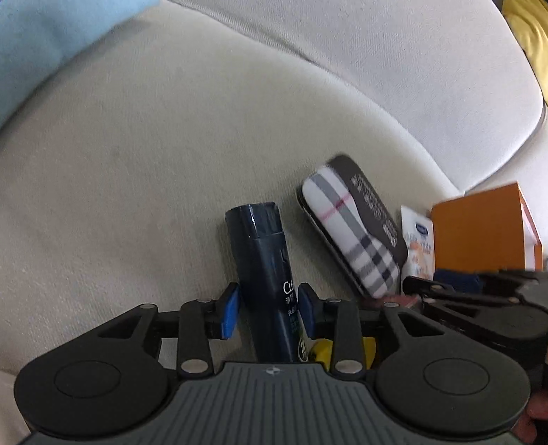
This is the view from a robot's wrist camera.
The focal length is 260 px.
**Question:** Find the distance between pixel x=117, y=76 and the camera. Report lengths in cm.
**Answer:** 15.5

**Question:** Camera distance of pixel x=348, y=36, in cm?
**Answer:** 25.9

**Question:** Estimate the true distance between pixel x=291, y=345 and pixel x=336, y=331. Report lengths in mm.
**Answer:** 59

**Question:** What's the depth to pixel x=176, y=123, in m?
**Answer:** 0.170

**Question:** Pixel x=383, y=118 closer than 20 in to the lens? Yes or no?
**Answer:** Yes

